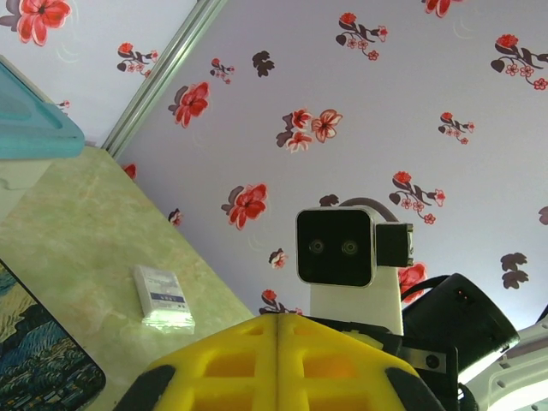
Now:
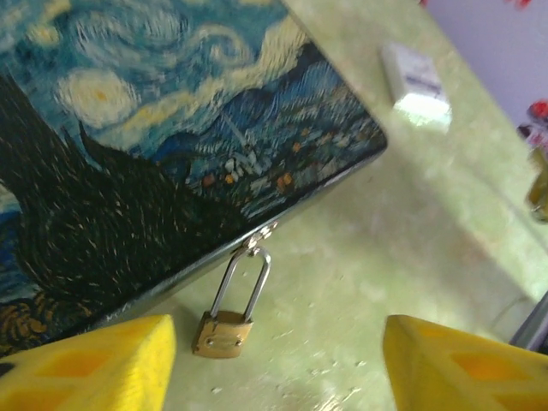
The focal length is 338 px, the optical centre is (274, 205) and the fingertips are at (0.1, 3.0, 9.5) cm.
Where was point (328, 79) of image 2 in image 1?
[49, 337]
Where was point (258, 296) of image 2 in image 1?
out of view
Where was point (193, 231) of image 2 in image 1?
out of view
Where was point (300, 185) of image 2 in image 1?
out of view
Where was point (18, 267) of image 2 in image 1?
out of view
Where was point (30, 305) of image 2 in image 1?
out of view
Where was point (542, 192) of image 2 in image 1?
out of view
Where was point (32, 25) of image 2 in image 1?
out of view
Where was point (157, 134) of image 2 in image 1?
out of view
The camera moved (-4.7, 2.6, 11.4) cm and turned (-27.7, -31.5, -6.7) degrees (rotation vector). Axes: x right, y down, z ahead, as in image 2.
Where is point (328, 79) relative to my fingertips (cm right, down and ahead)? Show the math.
Match in image 1: (49, 337)
Lens distortion: small
Corrected for the turn = (49, 337) rotated by (27.7, 31.5, 6.7) degrees = (266, 145)
Disparity in y = 145 − 79 = 66 px
Pixels from centre = 145 − 205 = -60 px
Depth = (focal length × move down − pixels from centre × move ahead) ÷ disparity = (338 × 2.6 − (-60) × 11.4) ÷ 66 = (878.8 − (-684)) ÷ 66 = 1562.8 ÷ 66 = 23.7 cm
Right of the camera = (x − centre x) × depth ÷ focal length = (328 − 274) × 23.7 ÷ 338 = 3.8 cm
Down from the camera = (y − centre y) × depth ÷ focal length = (79 − 205) × 23.7 ÷ 338 = -8.8 cm
Offset = (right, down, depth) − fingertips = (3.8, -8.8, 23.7) − (0.1, 3.0, 9.5) = (3.7, -11.8, 14.2) cm
Is that point where the fingertips would close? no
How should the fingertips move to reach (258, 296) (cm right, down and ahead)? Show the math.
Match in image 1: out of view, so can't triangulate
Estimated depth ≈ 23.5 cm
Right of the camera = (x − centre x) × depth ÷ focal length = (258 − 274) × 23.5 ÷ 338 = -1.1 cm
Down from the camera = (y − centre y) × depth ÷ focal length = (296 − 205) × 23.5 ÷ 338 = 6.3 cm
Offset = (right, down, depth) − fingertips = (-1.1, 6.3, 23.5) − (0.1, 3.0, 9.5) = (-1.2, 3.3, 14.0) cm
Is that point where the fingertips would close? no
